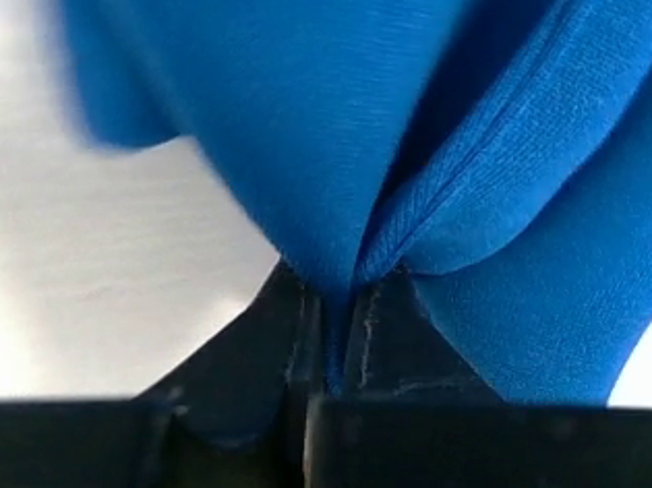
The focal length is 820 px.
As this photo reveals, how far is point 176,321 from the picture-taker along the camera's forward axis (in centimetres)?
18.9

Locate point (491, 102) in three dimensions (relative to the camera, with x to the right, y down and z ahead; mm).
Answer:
(28, -24, 136)

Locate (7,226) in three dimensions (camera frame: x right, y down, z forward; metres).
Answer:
(-0.061, -0.004, 0.161)

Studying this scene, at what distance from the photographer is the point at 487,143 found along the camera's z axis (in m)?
0.136

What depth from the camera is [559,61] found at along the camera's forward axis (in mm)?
138

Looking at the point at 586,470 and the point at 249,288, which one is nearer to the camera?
the point at 586,470

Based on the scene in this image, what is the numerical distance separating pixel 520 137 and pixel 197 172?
6.7 centimetres

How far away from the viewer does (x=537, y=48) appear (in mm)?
137

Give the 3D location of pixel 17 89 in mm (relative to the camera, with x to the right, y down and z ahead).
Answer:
(-55, -28, 146)

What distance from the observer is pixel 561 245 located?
163 mm

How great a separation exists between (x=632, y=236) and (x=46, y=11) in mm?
120

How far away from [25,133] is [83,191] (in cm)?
1.7

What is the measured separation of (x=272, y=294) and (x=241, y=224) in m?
0.064

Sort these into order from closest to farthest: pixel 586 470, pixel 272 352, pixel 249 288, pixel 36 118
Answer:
pixel 586 470, pixel 272 352, pixel 36 118, pixel 249 288

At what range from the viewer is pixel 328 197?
0.412 feet

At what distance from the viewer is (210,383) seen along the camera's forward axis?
0.087 meters

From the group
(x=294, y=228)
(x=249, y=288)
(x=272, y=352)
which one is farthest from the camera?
(x=249, y=288)

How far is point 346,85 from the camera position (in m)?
0.128

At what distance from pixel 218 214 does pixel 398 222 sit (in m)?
0.058

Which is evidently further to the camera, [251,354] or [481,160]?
[481,160]

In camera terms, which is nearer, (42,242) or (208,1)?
(208,1)

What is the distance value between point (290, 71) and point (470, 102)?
3.2 cm

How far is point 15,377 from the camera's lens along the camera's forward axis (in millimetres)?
183
